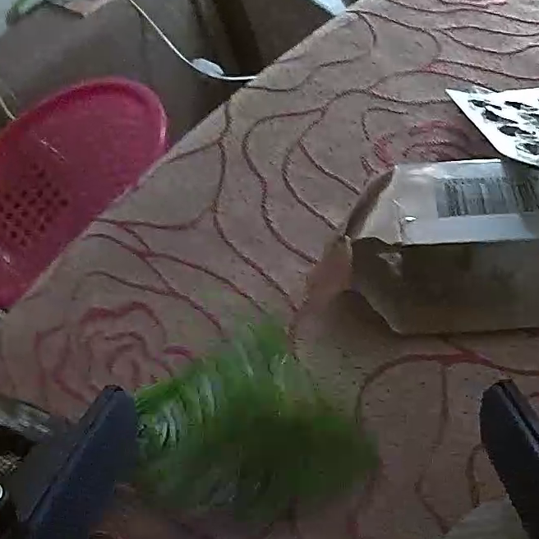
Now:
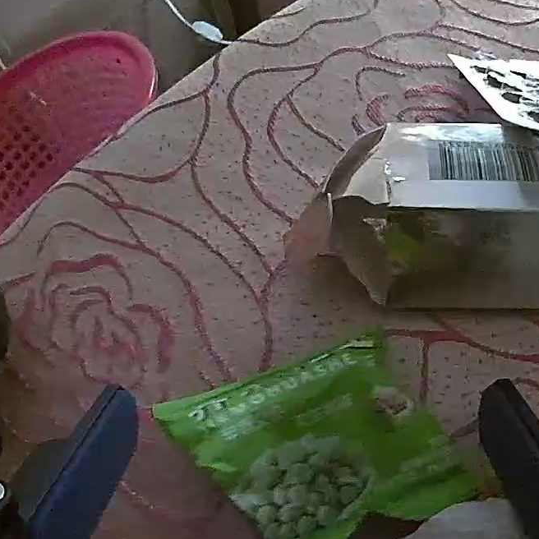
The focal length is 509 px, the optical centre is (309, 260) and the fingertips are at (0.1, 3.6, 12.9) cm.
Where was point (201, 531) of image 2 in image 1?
out of view
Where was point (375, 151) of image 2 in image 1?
[386, 194]
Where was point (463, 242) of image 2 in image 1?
[473, 272]
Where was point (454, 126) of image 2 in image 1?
[457, 164]
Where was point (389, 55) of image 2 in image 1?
[390, 94]
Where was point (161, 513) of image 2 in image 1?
[206, 536]
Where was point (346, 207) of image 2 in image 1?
[363, 247]
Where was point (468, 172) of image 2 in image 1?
[473, 208]
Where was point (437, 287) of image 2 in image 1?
[452, 314]
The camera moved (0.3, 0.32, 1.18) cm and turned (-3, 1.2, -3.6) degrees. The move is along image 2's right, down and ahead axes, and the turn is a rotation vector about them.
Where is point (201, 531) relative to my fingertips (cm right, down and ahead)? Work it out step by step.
In image 1: out of view, so can't triangulate
Estimated depth ≈ 11.5 cm
Right of the camera ≈ -2.8 cm
Down from the camera ≈ 6.9 cm
From the fingertips = (right, down, depth) - fingertips = (-2.8, 6.9, 11.5) - (0.1, 3.6, 12.9) = (-2.9, 3.3, -1.4) cm
Is that point where the fingertips would close? no
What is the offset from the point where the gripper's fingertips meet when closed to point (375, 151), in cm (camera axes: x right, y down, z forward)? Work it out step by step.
In image 1: (386, 194)
Lens distortion: small
With the camera's turn undone = (386, 194) rotated by (3, -1.2, 3.6) degrees = (381, 172)
Disparity in y = 172 - 151 = 21 px
Pixels from centre = 172 - 260 = -88 px
Depth = (focal length × move down - pixels from centre × move ahead) / disparity = (509 × 0.32 - (-88) × 1.18) / 21 = (162.88 - (-103.84)) / 21 = 266.72 / 21 = 12.7 cm
Right of the camera = (x - centre x) × depth / focal length = (375 - 309) × 12.7 / 509 = 1.6 cm
Down from the camera = (y - centre y) × depth / focal length = (151 - 260) × 12.7 / 509 = -2.7 cm
From the fingertips = (right, down, depth) - fingertips = (1.6, -2.7, 12.7) - (0.1, 3.6, 12.9) = (1.5, -6.3, -0.2) cm
Is that point where the fingertips would close? no
